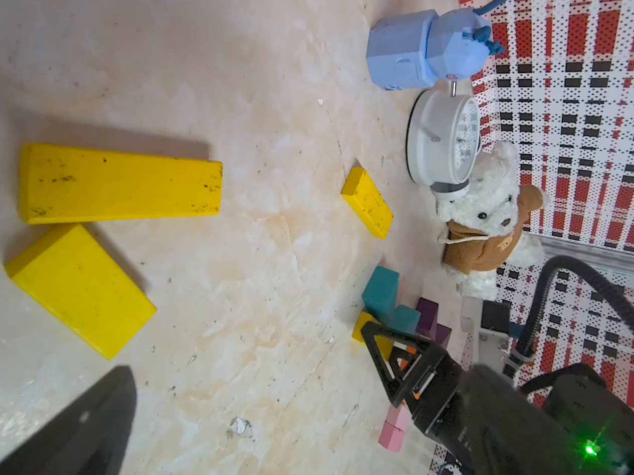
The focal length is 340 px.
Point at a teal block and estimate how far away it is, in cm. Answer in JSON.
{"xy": [381, 290], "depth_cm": 37.7}
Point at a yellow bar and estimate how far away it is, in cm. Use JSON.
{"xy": [77, 185], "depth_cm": 14.3}
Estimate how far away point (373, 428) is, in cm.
46.1
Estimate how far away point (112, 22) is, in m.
0.157
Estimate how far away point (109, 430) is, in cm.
8.4
